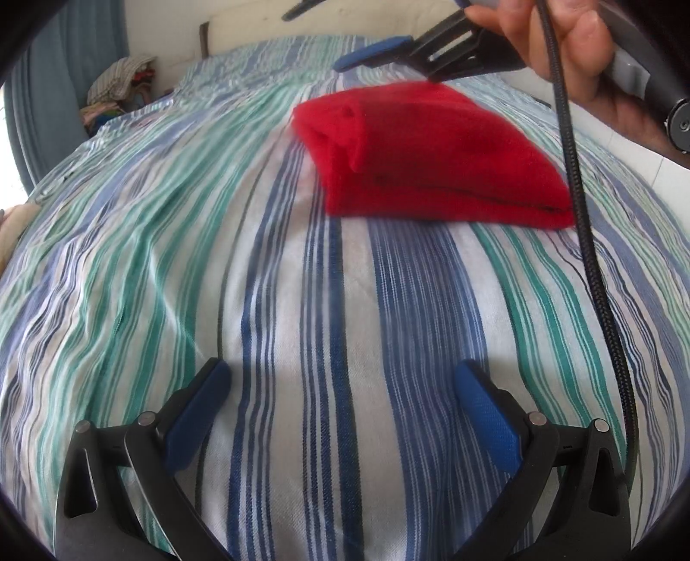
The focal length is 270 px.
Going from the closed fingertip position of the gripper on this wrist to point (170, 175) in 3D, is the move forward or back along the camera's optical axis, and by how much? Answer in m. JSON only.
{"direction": "forward", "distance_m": 0.056}

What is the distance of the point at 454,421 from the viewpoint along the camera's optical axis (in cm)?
7.7

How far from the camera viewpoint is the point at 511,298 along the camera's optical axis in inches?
4.22

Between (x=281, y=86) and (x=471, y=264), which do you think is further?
(x=281, y=86)

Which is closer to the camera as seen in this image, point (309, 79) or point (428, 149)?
point (428, 149)

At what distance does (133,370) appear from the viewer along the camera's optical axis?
8.2cm

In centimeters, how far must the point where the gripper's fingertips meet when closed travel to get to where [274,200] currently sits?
9.8

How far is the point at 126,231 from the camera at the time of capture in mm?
138

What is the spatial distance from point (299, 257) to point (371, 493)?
3.93 inches

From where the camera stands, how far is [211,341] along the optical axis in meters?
0.093

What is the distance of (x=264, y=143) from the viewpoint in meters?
0.212

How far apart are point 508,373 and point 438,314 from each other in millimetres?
39

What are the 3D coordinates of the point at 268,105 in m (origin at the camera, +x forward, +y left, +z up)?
(0.330, 0.111, 0.281)

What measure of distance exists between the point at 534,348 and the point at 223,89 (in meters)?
0.954

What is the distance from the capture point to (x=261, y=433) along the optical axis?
7.4 cm

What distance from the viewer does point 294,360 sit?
90 millimetres

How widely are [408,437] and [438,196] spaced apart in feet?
0.408

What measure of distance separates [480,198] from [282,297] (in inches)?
5.04

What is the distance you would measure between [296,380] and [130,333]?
0.270 ft

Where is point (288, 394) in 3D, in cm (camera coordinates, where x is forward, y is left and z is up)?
(8.2, 1.7, -3.6)

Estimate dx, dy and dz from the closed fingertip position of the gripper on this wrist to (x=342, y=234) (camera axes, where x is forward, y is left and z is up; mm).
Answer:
(2, -1, 61)

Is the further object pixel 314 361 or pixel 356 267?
pixel 356 267

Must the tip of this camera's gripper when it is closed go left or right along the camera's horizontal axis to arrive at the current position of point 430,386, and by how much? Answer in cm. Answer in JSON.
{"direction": "right", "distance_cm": 3.1}

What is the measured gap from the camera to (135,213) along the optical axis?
0.151 meters

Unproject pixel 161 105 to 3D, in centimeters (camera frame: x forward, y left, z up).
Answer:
(61.7, 64.4, 65.0)

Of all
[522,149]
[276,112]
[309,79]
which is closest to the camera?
[522,149]

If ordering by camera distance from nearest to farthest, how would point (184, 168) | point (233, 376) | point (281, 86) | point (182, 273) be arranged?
point (233, 376)
point (182, 273)
point (184, 168)
point (281, 86)
